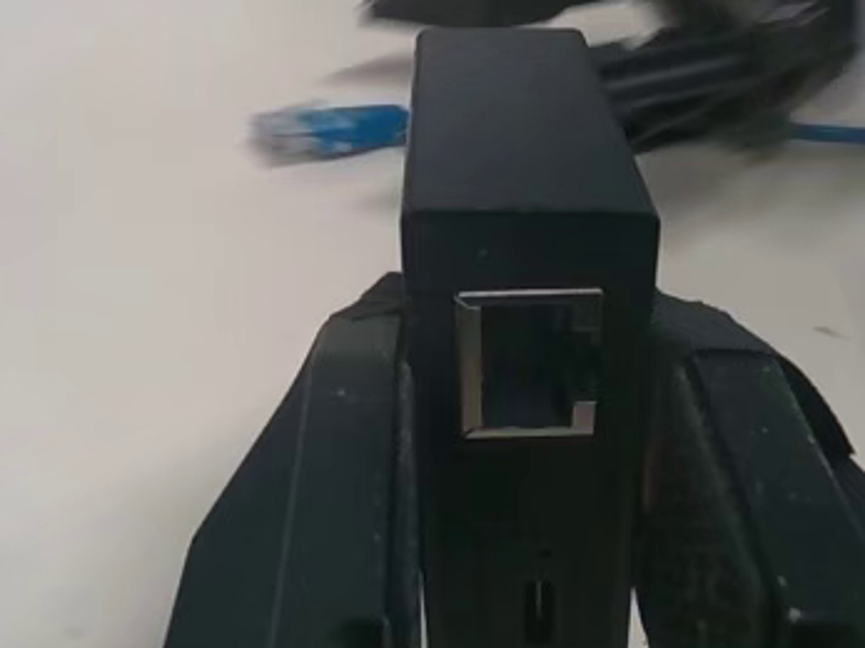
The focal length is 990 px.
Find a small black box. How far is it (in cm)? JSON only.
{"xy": [527, 208], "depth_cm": 7.5}
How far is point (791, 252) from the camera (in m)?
0.271
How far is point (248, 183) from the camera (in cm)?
23.4
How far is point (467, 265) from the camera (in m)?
0.077
